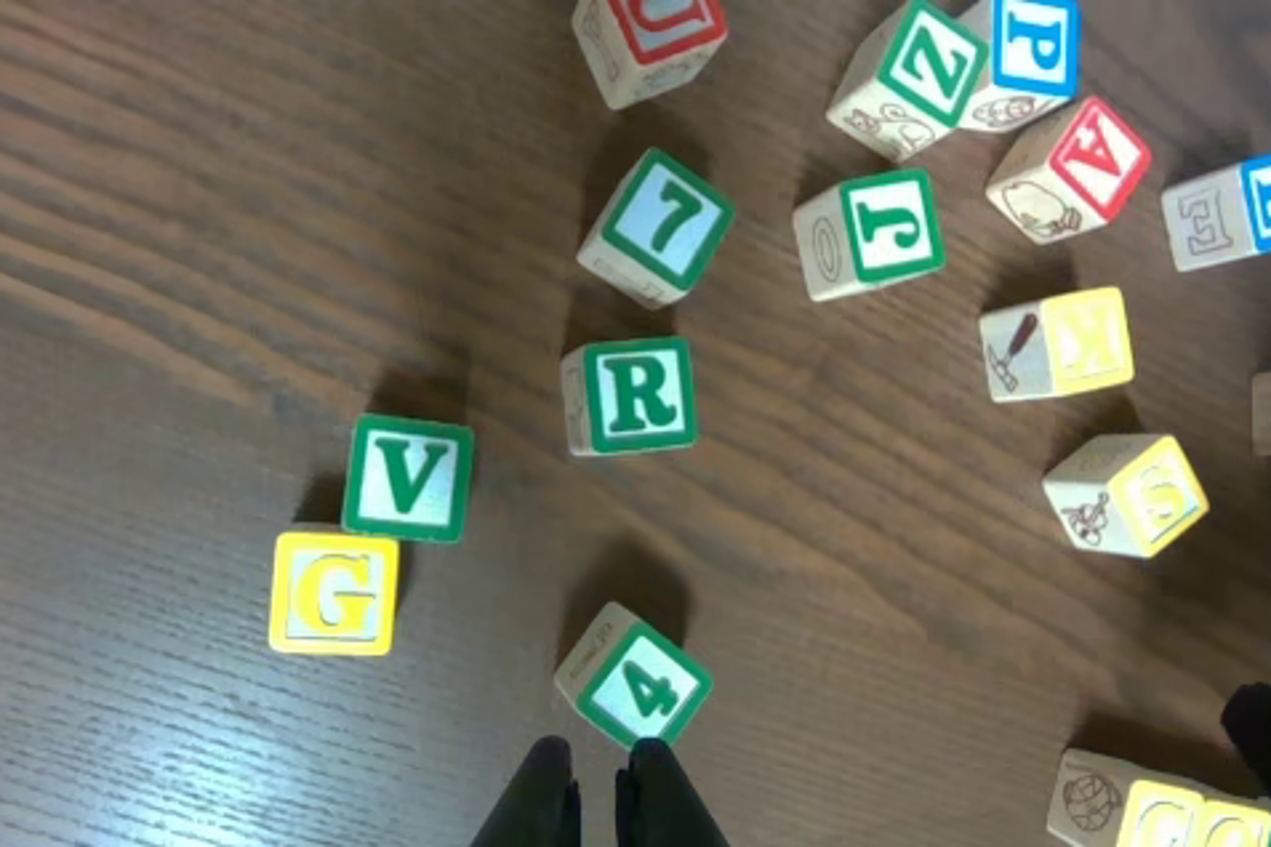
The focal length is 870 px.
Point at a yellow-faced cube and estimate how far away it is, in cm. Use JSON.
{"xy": [334, 568], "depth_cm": 21.8}
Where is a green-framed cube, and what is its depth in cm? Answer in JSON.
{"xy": [411, 454], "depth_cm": 22.1}
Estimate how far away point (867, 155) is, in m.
0.28
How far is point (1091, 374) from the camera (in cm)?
26.8
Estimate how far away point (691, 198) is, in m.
0.24
